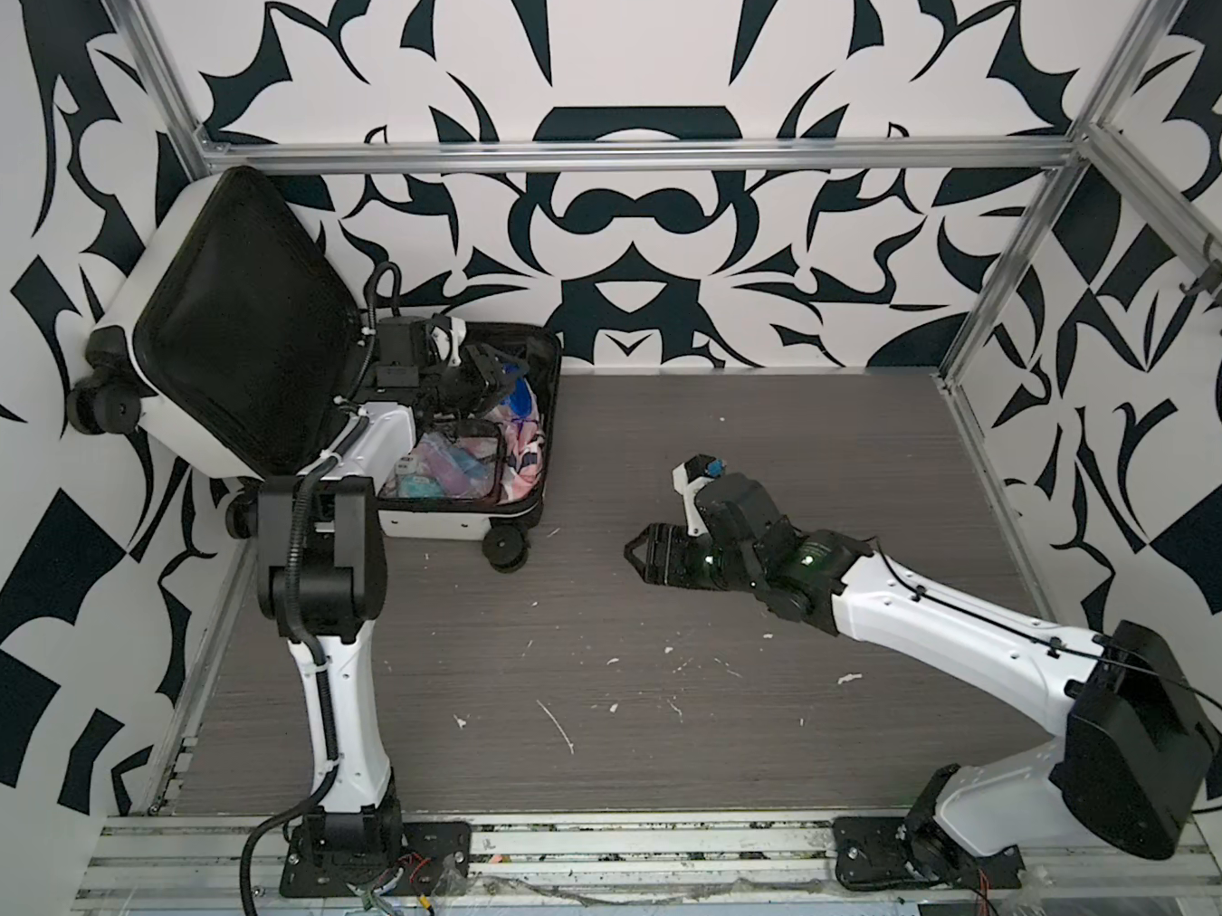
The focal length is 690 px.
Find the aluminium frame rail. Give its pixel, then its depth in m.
(1025, 152), 0.966 m
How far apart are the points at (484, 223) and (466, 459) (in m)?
0.366
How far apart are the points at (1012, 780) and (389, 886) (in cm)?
61.8
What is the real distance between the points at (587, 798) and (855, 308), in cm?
88.2
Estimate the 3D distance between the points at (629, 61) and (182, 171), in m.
0.632
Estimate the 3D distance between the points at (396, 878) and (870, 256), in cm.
107.9
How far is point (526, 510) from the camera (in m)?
0.959
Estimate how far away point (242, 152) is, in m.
0.955
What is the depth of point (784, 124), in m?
0.947
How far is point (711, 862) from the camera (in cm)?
75.9
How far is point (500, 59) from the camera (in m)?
0.875
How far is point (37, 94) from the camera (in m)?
0.706
